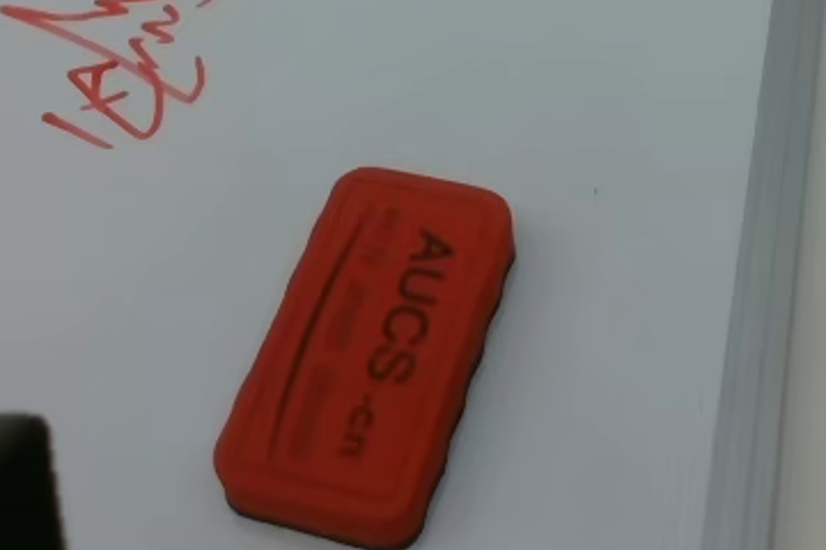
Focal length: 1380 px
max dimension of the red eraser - 11.2cm
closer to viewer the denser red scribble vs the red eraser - the red eraser
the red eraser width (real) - 5.9cm
